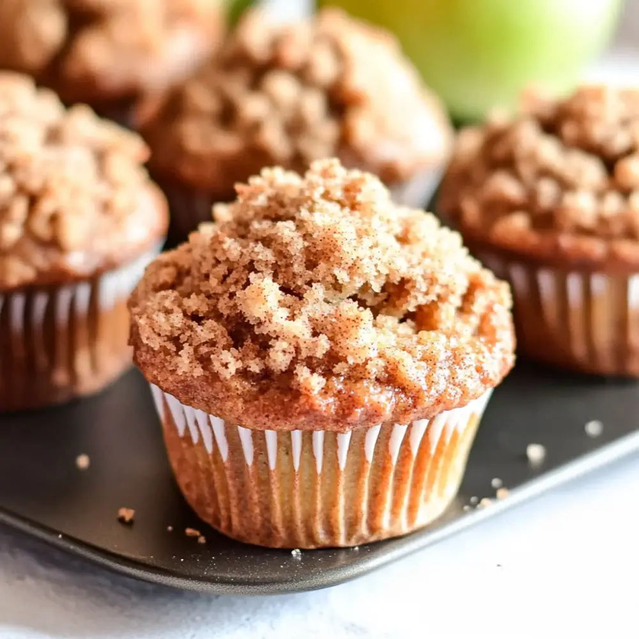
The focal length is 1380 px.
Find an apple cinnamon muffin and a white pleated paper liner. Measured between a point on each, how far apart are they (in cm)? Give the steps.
Apple cinnamon muffin: at (321, 361), depth ≈ 25.3 cm
White pleated paper liner: at (317, 474), depth ≈ 26.4 cm
Gap across the image ≈ 2.2 cm
Depth gap = 26.4 − 25.3 = 1.1 cm
Distance = √(gap across the image² + depth gap²) = √(2.2² + 1.1²) = 2.5 cm
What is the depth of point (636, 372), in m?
0.331
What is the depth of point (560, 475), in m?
0.286
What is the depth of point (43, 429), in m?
0.306
